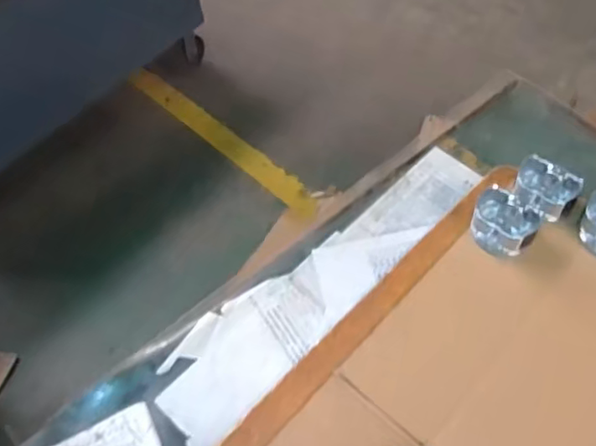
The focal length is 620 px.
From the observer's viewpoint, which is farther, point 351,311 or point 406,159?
point 406,159

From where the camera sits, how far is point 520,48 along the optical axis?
2.094m

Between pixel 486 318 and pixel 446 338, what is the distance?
5.4 cm

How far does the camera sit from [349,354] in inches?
27.26

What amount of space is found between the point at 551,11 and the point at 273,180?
1192 millimetres

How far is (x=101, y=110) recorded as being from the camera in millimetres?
1905

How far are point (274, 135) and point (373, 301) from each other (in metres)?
1.308

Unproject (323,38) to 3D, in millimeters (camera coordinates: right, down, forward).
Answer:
(95, -662, 2157)

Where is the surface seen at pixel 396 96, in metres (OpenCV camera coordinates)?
(0.331, -0.426, 2.018)

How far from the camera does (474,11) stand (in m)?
2.150

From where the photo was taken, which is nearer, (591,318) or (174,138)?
(591,318)

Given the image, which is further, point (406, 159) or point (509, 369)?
point (406, 159)

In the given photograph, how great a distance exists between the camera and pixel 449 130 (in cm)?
88.4

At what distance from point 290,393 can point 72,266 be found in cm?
124.9

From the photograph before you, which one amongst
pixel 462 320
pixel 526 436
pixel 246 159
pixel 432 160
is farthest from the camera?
pixel 246 159

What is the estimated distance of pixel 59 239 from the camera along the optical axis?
5.882 feet

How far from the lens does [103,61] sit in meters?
1.825

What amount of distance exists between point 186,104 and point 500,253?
146.3 centimetres

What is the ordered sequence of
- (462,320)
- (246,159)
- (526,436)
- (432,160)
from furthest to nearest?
(246,159), (432,160), (462,320), (526,436)

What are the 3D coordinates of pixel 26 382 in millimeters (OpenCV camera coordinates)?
(-635, 372, 1558)

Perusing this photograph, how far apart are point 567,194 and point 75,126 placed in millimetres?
1488

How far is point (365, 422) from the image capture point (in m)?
0.651

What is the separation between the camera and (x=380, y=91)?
1.996 metres
